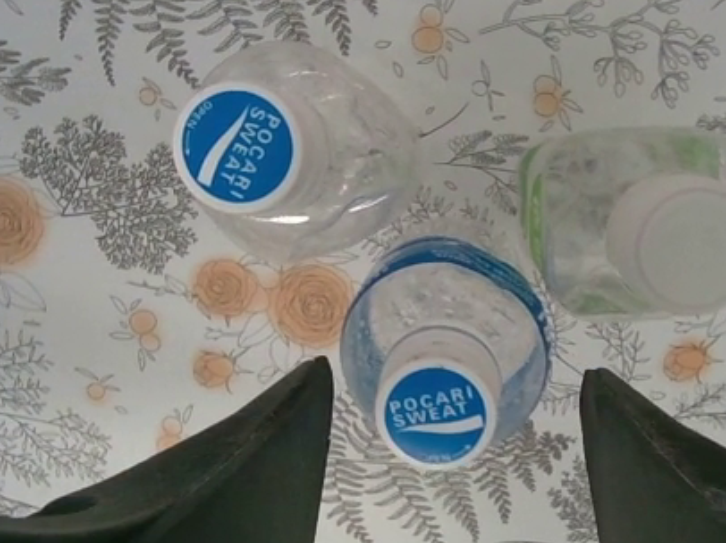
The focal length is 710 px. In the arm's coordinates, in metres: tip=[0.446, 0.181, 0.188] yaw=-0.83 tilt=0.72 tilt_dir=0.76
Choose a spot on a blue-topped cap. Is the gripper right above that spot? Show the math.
Blue-topped cap: pixel (236, 147)
Where the gripper would land: (458, 360)
Offset right in the image ≈ -0.049 m
Offset up in the image ≈ 0.049 m
Image right, in the arm's axes = (cos(yaw), sin(yaw)) = (cos(-0.83), sin(-0.83)) = (0.675, -0.738)
Image up, in the arm's axes = (-sin(yaw), cos(yaw)) = (0.738, 0.675)
Move = offset right × image right + offset up × image up = -0.049 × (0.675, -0.738) + 0.049 × (0.738, 0.675) = (0.003, 0.069) m
New position = tip + move = (0.446, 0.181) + (0.003, 0.069) = (0.449, 0.250) m
Distance to move = √(0.003² + 0.069²) = 0.069 m
Lined up (within 0.02 m)? 0.069 ≥ 0.02, so no
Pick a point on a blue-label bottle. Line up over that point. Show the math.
Blue-label bottle: pixel (506, 311)
Where the gripper would land: (458, 360)
Offset right in the image ≈ 0.012 m
Offset up in the image ≈ 0.006 m
Image right, in the arm's axes = (cos(yaw), sin(yaw)) = (cos(-0.83), sin(-0.83)) = (0.675, -0.738)
Image up, in the arm's axes = (-sin(yaw), cos(yaw)) = (0.738, 0.675)
Move = offset right × image right + offset up × image up = 0.012 × (0.675, -0.738) + 0.006 × (0.738, 0.675) = (0.013, -0.005) m
New position = tip + move = (0.446, 0.181) + (0.013, -0.005) = (0.459, 0.176) m
Distance to move = √(0.013² + (-0.005)²) = 0.014 m
Already lined up (within 0.02 m)? 0.014 < 0.02, so yes
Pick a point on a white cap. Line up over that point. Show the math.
White cap: pixel (680, 243)
Where the gripper would land: (458, 360)
Offset right in the image ≈ 0.049 m
Offset up in the image ≈ 0.028 m
Image right, in the arm's axes = (cos(yaw), sin(yaw)) = (cos(-0.83), sin(-0.83)) = (0.675, -0.738)
Image up, in the arm's axes = (-sin(yaw), cos(yaw)) = (0.738, 0.675)
Move = offset right × image right + offset up × image up = 0.049 × (0.675, -0.738) + 0.028 × (0.738, 0.675) = (0.054, -0.017) m
New position = tip + move = (0.446, 0.181) + (0.054, -0.017) = (0.500, 0.164) m
Distance to move = √(0.054² + (-0.017)²) = 0.057 m
Already lined up (within 0.02 m)? 0.057 ≥ 0.02, so no
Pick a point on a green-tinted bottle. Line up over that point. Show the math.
Green-tinted bottle: pixel (587, 220)
Where the gripper would land: (458, 360)
Offset right in the image ≈ 0.034 m
Offset up in the image ≈ 0.031 m
Image right, in the arm's axes = (cos(yaw), sin(yaw)) = (cos(-0.83), sin(-0.83)) = (0.675, -0.738)
Image up, in the arm's axes = (-sin(yaw), cos(yaw)) = (0.738, 0.675)
Move = offset right × image right + offset up × image up = 0.034 × (0.675, -0.738) + 0.031 × (0.738, 0.675) = (0.046, -0.004) m
New position = tip + move = (0.446, 0.181) + (0.046, -0.004) = (0.492, 0.177) m
Distance to move = √(0.046² + (-0.004)²) = 0.046 m
Already lined up (within 0.02 m)? 0.046 ≥ 0.02, so no
